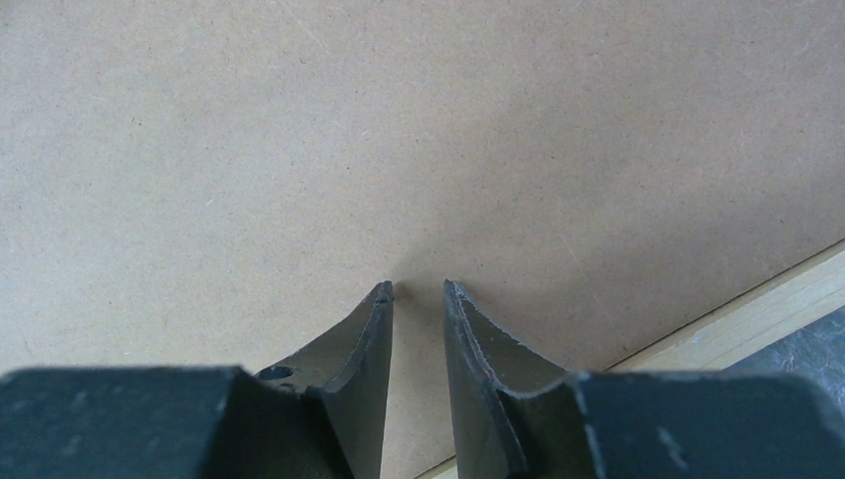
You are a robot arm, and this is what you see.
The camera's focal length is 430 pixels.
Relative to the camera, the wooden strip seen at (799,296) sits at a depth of 138 mm.
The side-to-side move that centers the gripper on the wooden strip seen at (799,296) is 124 mm right.
